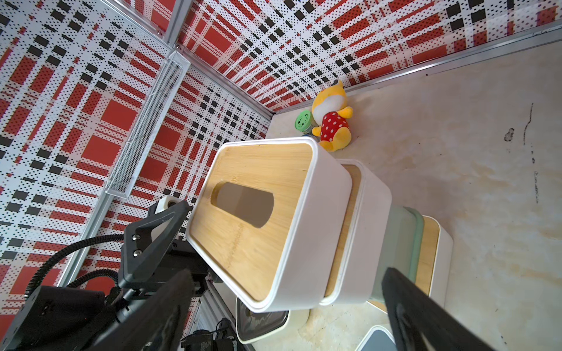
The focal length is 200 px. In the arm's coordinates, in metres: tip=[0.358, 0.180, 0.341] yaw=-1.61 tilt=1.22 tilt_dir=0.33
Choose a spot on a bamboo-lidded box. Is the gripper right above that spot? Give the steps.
Bamboo-lidded box: pixel (266, 220)
Where the gripper would land: (442, 310)
Error right in the image ~ -0.044 m
Error up in the image ~ 0.050 m
Image right, in the arm's axes = (cos(yaw), sin(yaw)) = (cos(-1.61), sin(-1.61)) = (-0.039, -0.999)
Image up, in the arm's axes = (-sin(yaw), cos(yaw)) = (0.999, -0.039)
Move = error right * image right + error up * image up = -0.044 * (-0.039, -0.999) + 0.050 * (0.999, -0.039) = (0.052, 0.042) m
New position = tip + move = (0.358, 0.180) + (0.052, 0.042) = (0.410, 0.222) m
Length of the move = sqrt(0.052**2 + 0.042**2) = 0.067 m
Lined up (within 0.02 m)? 0.067 >= 0.02, so no
